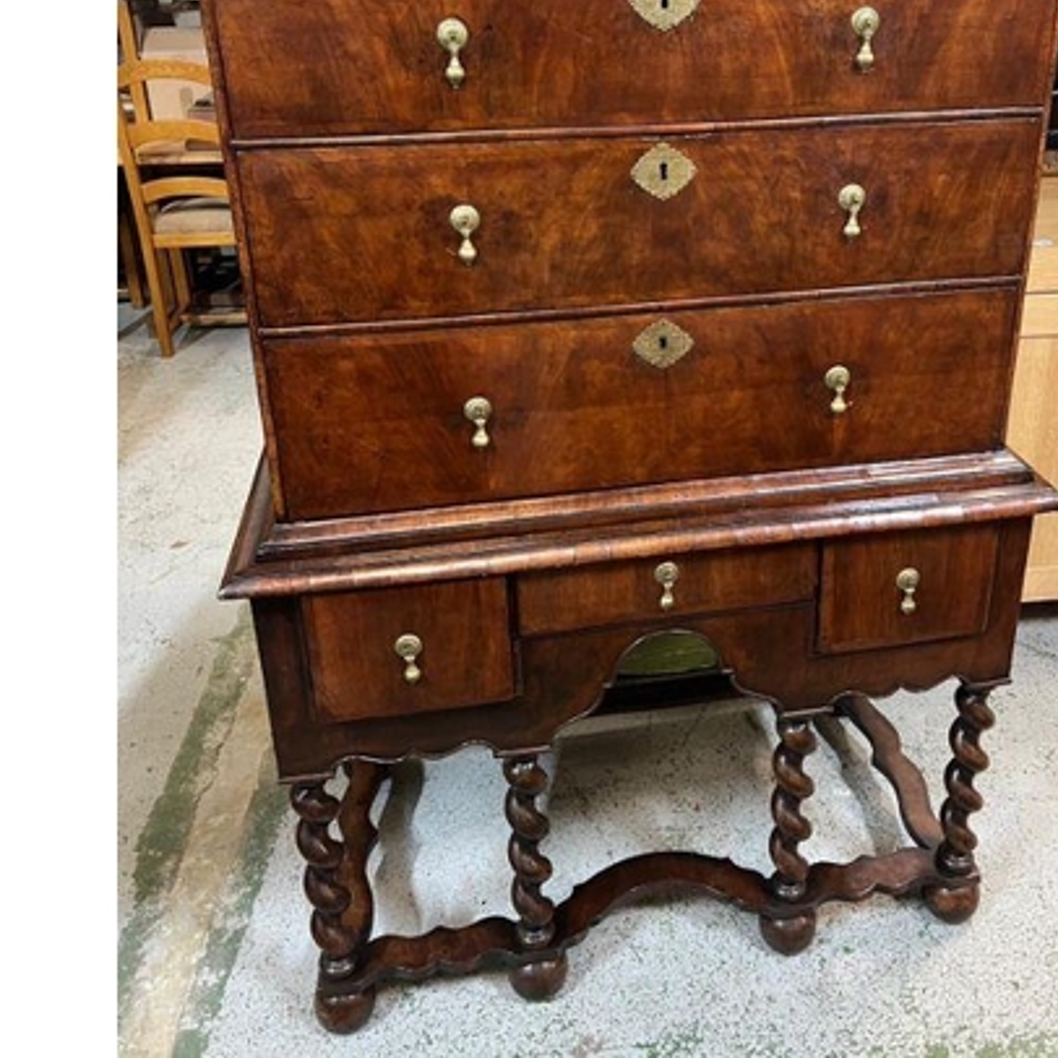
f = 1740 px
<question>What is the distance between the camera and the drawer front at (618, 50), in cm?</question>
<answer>I'd estimate 192.2 cm.</answer>
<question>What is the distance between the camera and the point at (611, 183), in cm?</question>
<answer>I'd estimate 197.5 cm.</answer>
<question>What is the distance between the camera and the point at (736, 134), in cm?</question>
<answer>I'd estimate 198.0 cm.</answer>
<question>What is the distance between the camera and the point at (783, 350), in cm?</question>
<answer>I'd estimate 209.2 cm.</answer>
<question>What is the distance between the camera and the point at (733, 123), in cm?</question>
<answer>I'd estimate 197.5 cm.</answer>
